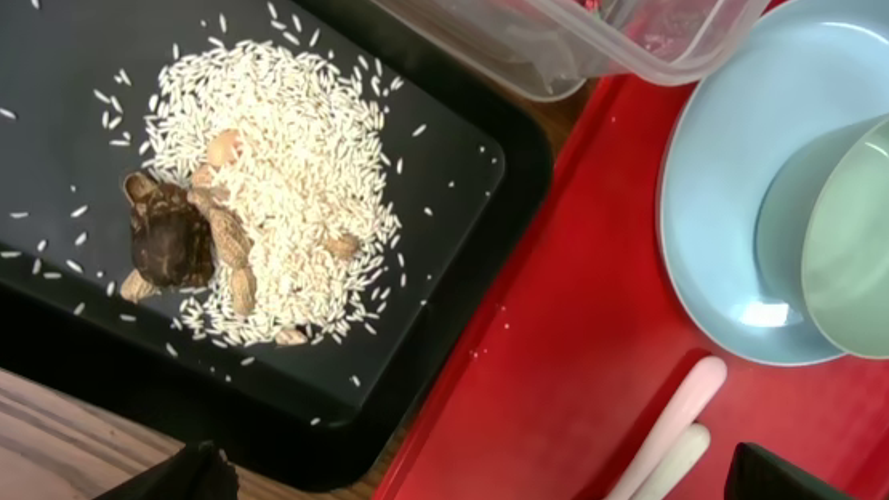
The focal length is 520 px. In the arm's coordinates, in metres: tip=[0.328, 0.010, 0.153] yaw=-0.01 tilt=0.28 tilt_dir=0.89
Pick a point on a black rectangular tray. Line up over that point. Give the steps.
Black rectangular tray: at (447, 237)
Where the gripper would land: (420, 278)
Gap right in the picture ≈ 0.013 m
Gap up in the picture ≈ 0.020 m
Picture right, in the arm's axes = (cos(yaw), sin(yaw)) = (cos(-0.01), sin(-0.01)) = (1.000, -0.010)
Picture up, in the arm's axes = (-sin(yaw), cos(yaw)) = (0.010, 1.000)
Move = gap right · picture right + gap up · picture up = 0.013 · (1.000, -0.010) + 0.020 · (0.010, 1.000) = (0.013, 0.020) m
Goal = tip + move = (0.328, 0.010) + (0.013, 0.020) = (0.341, 0.030) m
Distance to move = √(0.013² + 0.020²) = 0.024 m
Already lined up (within 0.02 m)? 0.024 ≥ 0.02, so no
